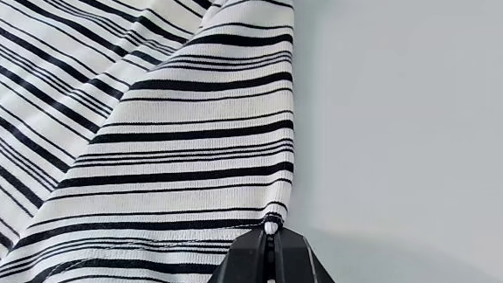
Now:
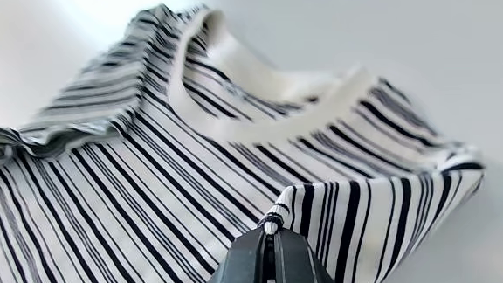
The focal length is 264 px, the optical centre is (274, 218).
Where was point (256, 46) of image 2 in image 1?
out of view
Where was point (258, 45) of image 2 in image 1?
out of view
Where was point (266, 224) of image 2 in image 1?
on the gripper
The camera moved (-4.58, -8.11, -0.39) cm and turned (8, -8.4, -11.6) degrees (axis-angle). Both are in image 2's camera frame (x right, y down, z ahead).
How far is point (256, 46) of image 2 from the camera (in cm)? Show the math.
Same point in image 1: out of view, so can't triangulate
Depth by eye: about 20.9 cm
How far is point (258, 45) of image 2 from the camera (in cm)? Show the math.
Same point in image 1: out of view, so can't triangulate
Depth by eye: about 20.9 cm
